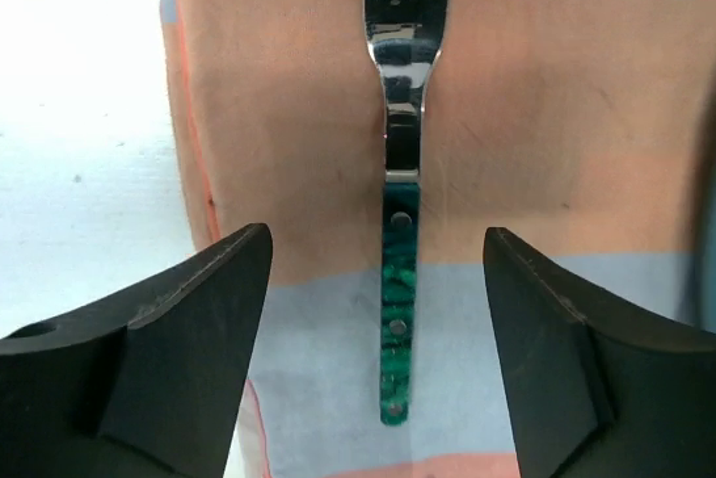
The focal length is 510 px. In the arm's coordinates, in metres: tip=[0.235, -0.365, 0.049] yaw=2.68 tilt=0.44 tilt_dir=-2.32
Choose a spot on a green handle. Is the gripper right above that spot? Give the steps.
Green handle: at (397, 327)
Going straight down, the gripper lands at: (370, 201)
Offset right in the image ≈ 0.008 m
Offset up in the image ≈ -0.051 m
Image right, in the arm's axes = (cos(yaw), sin(yaw)) = (cos(2.68), sin(2.68)) = (-0.895, 0.445)
Image up, in the arm's axes = (-sin(yaw), cos(yaw)) = (-0.445, -0.895)
Move = offset right · image right + offset up · image up = 0.008 · (-0.895, 0.445) + (-0.051) · (-0.445, -0.895) = (0.016, 0.049) m
New position = tip + move = (0.235, -0.365) + (0.016, 0.049) = (0.251, -0.316) m
Length of the move = √(0.016² + 0.049²) = 0.052 m
Lined up (within 0.02 m)? 0.052 ≥ 0.02, so no
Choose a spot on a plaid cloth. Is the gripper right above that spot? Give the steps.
Plaid cloth: at (546, 130)
Going straight down, the gripper lands at: (370, 201)
Offset right in the image ≈ 0.056 m
Offset up in the image ≈ 0.023 m
Image right, in the arm's axes = (cos(yaw), sin(yaw)) = (cos(2.68), sin(2.68)) = (-0.895, 0.445)
Image up, in the arm's axes = (-sin(yaw), cos(yaw)) = (-0.445, -0.895)
Move = offset right · image right + offset up · image up = 0.056 · (-0.895, 0.445) + 0.023 · (-0.445, -0.895) = (-0.060, 0.004) m
New position = tip + move = (0.235, -0.365) + (-0.060, 0.004) = (0.175, -0.361) m
Length of the move = √((-0.060)² + 0.004²) = 0.060 m
Lined up (within 0.02 m)? 0.060 ≥ 0.02, so no
